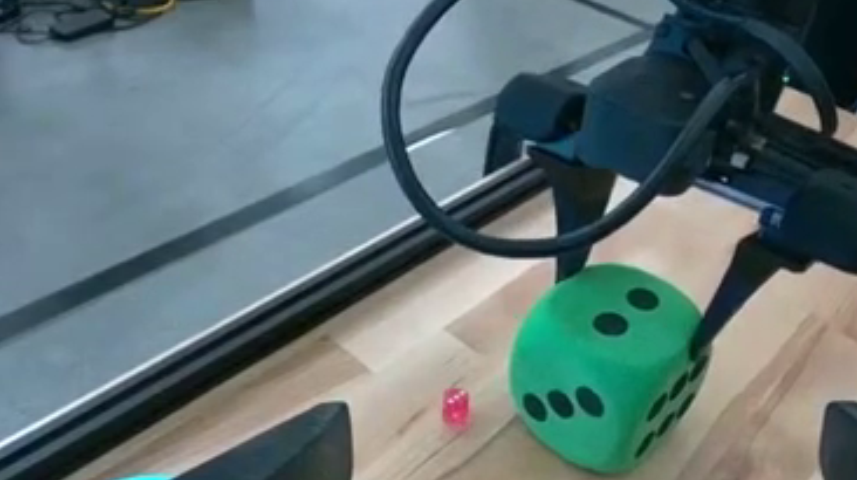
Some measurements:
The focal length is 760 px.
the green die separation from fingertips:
9.6 inches.
